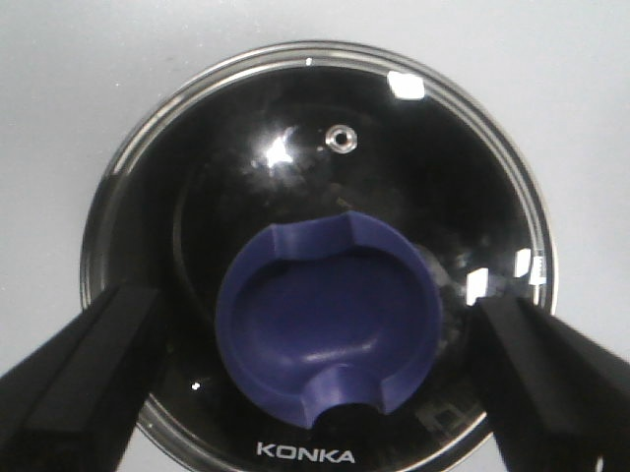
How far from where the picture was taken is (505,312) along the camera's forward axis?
0.326 ft

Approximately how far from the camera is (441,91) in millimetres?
170

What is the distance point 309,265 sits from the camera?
0.13m

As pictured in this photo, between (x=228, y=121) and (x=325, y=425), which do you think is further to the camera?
(x=228, y=121)

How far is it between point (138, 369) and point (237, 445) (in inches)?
4.21

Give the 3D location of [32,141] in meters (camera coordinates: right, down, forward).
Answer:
(-0.147, -0.038, 0.253)

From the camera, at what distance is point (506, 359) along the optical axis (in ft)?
0.29

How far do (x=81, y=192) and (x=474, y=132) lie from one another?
20.1 centimetres

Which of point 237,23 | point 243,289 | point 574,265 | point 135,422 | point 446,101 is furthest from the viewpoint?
point 574,265

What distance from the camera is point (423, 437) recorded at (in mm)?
183

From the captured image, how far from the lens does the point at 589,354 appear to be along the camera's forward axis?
0.266 ft

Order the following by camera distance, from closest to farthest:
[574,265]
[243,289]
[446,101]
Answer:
[243,289]
[446,101]
[574,265]

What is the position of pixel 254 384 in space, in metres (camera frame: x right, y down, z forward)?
(-0.016, 0.044, 0.125)

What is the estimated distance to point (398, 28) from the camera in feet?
0.83

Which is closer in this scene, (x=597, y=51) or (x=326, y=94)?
(x=326, y=94)

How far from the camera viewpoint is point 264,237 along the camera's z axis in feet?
0.41

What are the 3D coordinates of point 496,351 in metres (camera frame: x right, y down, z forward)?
(0.034, 0.026, 0.093)

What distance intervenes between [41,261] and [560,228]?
28.2cm

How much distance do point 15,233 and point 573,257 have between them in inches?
11.95

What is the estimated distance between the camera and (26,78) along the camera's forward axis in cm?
25.0

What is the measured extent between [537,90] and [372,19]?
97 millimetres

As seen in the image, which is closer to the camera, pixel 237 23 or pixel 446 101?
pixel 446 101
